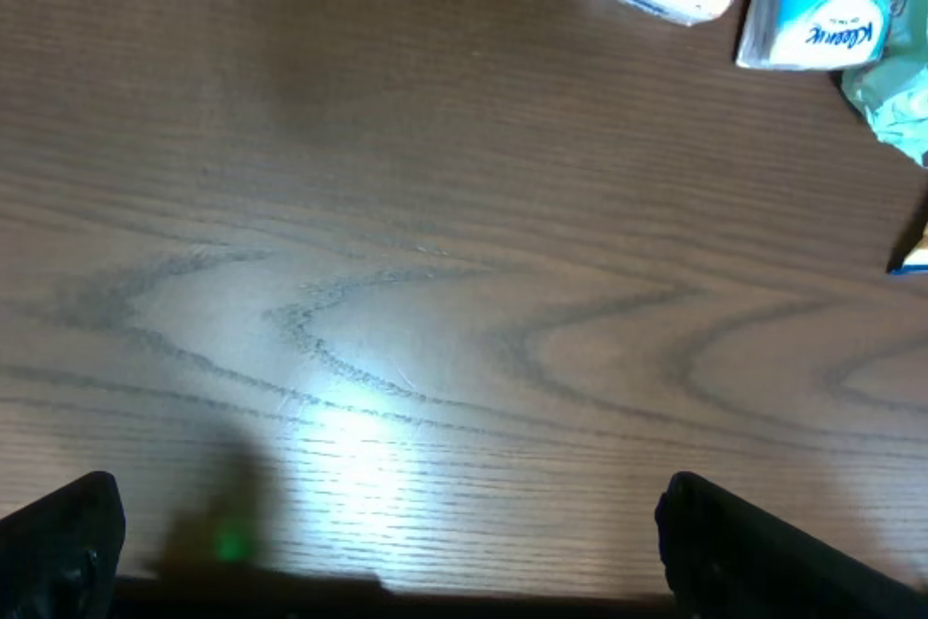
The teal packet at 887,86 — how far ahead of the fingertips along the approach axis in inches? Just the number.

7.1

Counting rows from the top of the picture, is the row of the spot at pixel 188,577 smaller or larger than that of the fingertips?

larger

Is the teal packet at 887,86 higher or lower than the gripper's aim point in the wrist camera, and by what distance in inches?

2.1 up

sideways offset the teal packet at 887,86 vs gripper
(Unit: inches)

8.3 right

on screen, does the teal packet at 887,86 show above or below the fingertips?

above

